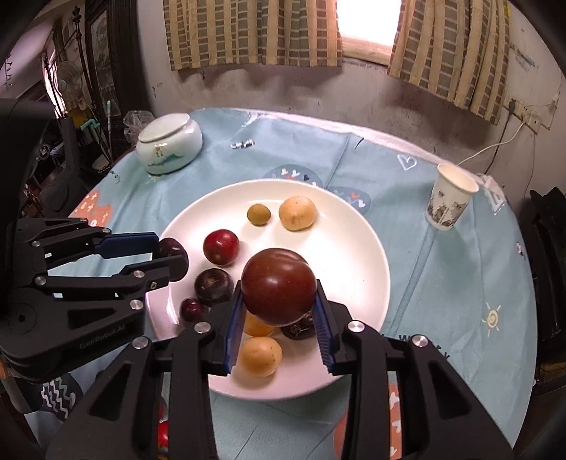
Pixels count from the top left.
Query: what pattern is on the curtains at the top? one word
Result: Checkered
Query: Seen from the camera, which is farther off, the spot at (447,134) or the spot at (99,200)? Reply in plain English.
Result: Probably the spot at (447,134).
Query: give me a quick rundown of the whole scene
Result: A black gripper is holding a dark reddish-brown round item above a white plate of assorted round, fruit-like items. The plate sits on a table with a light blue patterned cloth, along with a lidded white pot and a cup. Behind it are a pale wall, a window with short curtains and some cables.
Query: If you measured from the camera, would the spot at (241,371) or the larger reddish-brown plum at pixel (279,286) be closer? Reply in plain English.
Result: The larger reddish-brown plum at pixel (279,286), I think.
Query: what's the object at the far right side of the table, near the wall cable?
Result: It's a white cup with a dark printed design on its lower part.
